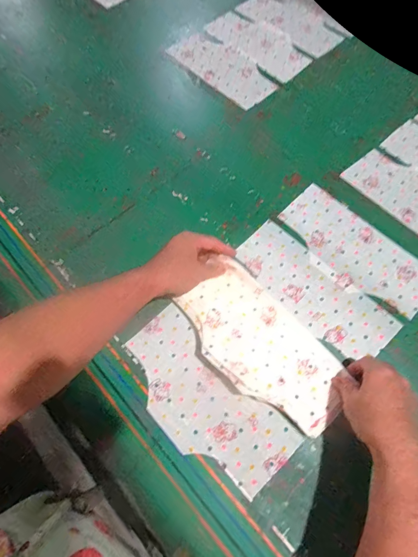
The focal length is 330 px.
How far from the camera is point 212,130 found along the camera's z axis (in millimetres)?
710

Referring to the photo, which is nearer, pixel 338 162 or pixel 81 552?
pixel 81 552

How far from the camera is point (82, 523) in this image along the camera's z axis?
1.196 feet

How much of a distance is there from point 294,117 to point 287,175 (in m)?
0.163

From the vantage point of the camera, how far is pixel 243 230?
23.76 inches

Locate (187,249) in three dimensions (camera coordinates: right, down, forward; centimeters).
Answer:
(-3.4, -4.5, 50.4)

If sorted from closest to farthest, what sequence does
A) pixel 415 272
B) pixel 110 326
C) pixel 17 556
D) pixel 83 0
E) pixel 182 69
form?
pixel 17 556, pixel 110 326, pixel 415 272, pixel 182 69, pixel 83 0

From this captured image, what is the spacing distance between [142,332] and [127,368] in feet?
0.194

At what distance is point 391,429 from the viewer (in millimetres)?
360

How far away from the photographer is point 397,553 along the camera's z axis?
11.72 inches

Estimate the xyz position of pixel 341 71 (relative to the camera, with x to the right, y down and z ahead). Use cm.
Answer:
(31.1, -48.9, 77.1)

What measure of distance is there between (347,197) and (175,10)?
0.741 meters

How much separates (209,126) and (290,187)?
235 millimetres

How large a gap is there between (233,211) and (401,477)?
1.521 feet

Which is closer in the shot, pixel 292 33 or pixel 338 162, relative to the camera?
pixel 338 162

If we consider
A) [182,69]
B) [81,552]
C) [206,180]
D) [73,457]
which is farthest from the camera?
[182,69]

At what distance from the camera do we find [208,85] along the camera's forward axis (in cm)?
77.4

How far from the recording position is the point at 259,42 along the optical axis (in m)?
0.827

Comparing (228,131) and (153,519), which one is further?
(228,131)

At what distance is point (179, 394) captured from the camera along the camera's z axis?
0.491m

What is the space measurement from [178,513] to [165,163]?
0.598 metres

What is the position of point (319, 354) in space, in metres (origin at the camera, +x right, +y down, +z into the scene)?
(0.168, 0.115, 0.496)

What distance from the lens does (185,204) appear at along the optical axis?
62.9cm
